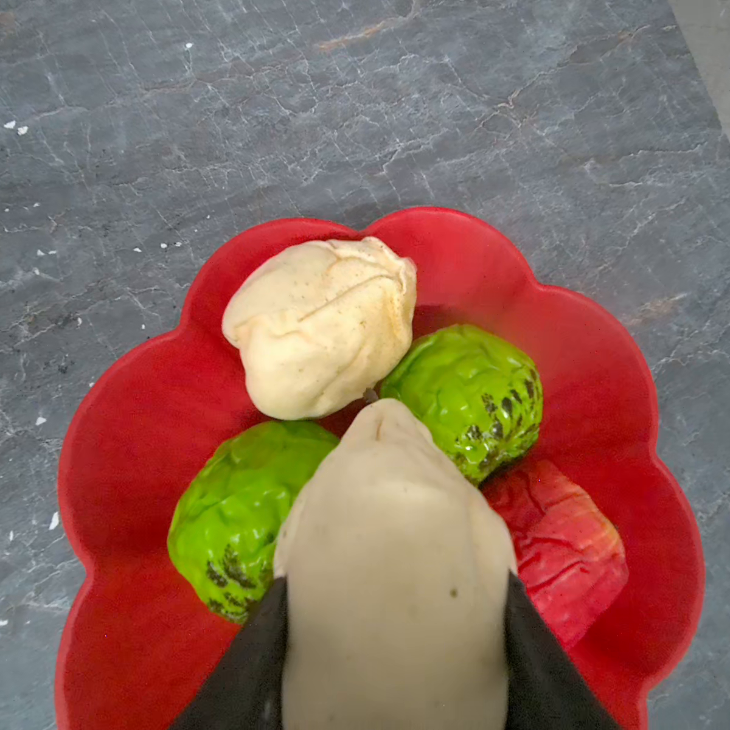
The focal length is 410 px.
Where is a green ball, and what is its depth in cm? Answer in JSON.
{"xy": [466, 392], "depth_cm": 15.9}
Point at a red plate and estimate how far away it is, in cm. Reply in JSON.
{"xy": [124, 443], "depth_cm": 16.5}
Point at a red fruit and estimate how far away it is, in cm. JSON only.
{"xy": [560, 550], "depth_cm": 14.9}
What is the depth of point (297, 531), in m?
0.09
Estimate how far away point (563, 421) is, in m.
0.21
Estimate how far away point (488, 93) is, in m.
0.29
